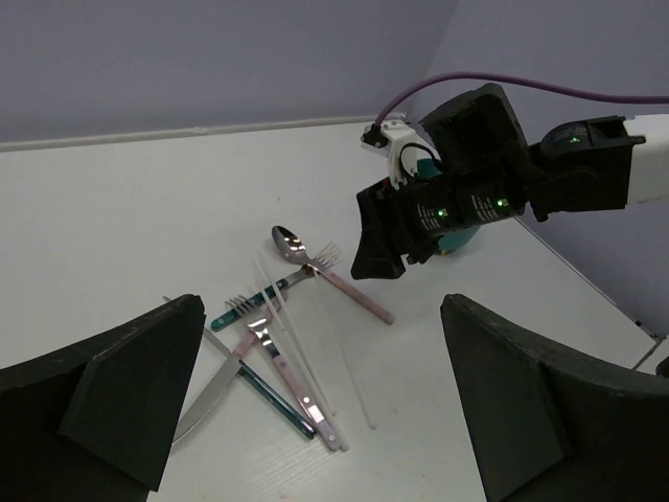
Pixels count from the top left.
(1) i need the depth for point (44, 138)
Options: 627 mm | 397 mm | 989 mm
Solution: 627 mm
(2) i need the depth for point (424, 92)
Options: 696 mm | 1014 mm | 2151 mm | 1477 mm
Solution: 1014 mm
(3) i need the depth for point (176, 325)
Options: 182 mm | 127 mm
Solution: 127 mm
(4) i need the depth for point (165, 51)
Options: 1708 mm | 634 mm | 386 mm | 1041 mm
Solution: 634 mm
(5) i need the depth for point (335, 292)
Options: 197 mm | 279 mm | 394 mm | 557 mm
Solution: 557 mm
